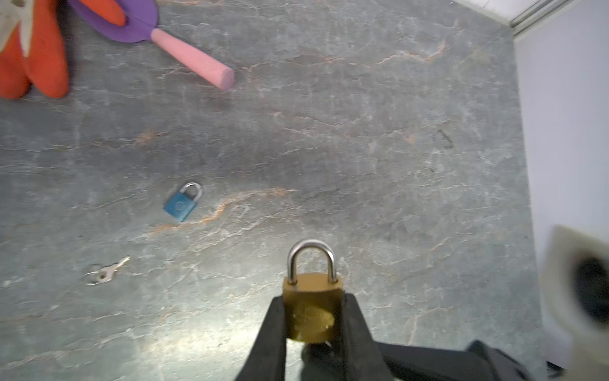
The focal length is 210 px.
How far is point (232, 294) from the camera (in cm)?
25.5
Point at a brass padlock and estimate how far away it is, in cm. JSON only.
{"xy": [313, 313], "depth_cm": 8.0}
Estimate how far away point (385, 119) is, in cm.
35.6
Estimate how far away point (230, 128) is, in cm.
27.8
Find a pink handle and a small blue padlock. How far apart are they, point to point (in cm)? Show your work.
Pink handle: pixel (184, 52), depth ≈ 24.9 cm
Small blue padlock: pixel (182, 202), depth ≈ 24.2 cm
Gap across the image ≈ 16.3 cm
Depth gap = 24.9 − 24.2 = 0.7 cm
Distance = √(gap across the image² + depth gap²) = √(16.3² + 0.7²) = 16.3 cm
